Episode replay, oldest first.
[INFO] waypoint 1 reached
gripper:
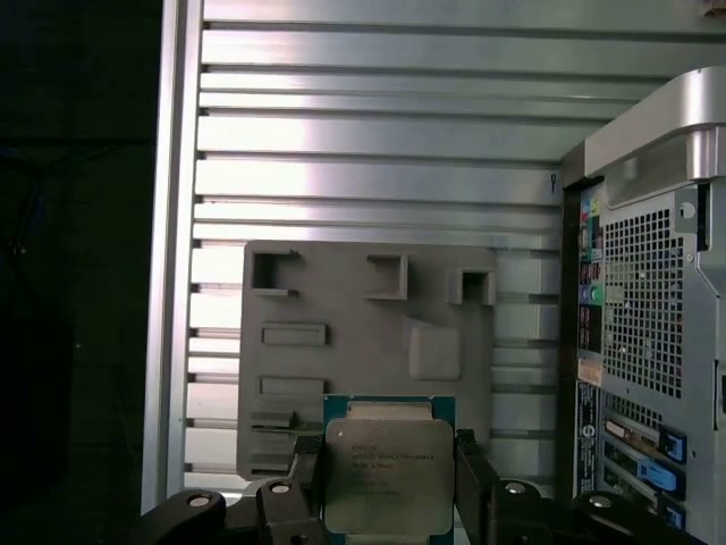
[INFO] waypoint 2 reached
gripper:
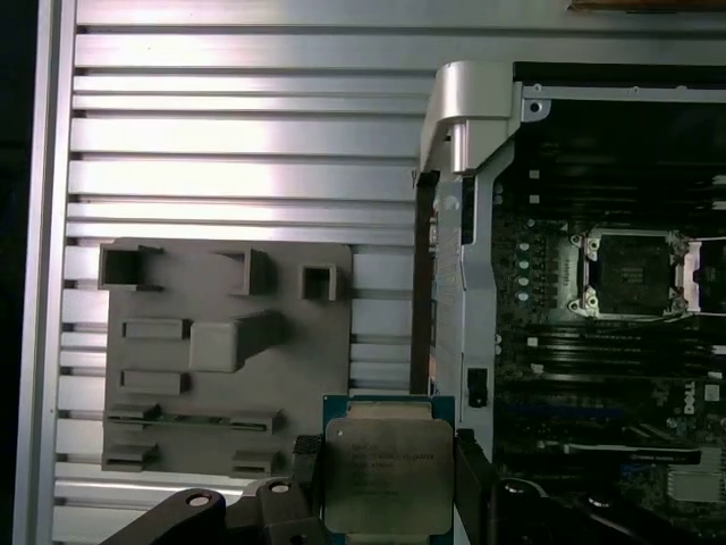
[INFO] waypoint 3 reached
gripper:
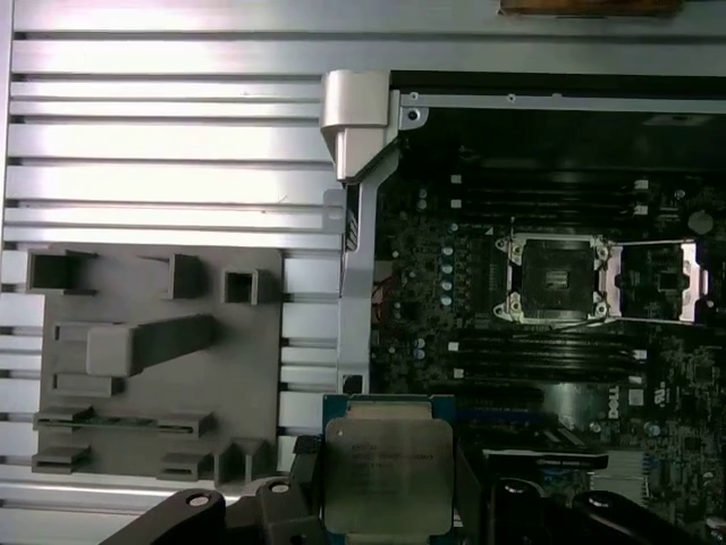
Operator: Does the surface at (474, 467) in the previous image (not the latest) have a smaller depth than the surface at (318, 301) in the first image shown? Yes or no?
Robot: yes
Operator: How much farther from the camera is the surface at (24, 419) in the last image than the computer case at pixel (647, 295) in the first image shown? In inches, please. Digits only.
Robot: 5.0
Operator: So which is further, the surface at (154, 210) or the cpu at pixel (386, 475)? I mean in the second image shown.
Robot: surface at (154, 210)
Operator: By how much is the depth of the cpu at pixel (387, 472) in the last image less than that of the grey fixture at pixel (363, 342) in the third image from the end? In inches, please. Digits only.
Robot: 9.6
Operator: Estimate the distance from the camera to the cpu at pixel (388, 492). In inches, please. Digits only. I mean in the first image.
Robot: 5.8
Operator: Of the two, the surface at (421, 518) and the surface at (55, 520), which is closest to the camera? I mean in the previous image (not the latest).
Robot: surface at (421, 518)
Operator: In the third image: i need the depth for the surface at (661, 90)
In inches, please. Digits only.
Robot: 8.8
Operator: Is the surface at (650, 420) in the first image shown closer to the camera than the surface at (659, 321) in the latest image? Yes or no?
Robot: yes
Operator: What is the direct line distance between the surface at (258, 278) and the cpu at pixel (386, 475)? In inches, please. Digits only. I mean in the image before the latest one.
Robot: 10.2
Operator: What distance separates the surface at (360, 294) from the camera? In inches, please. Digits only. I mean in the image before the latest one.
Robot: 15.9
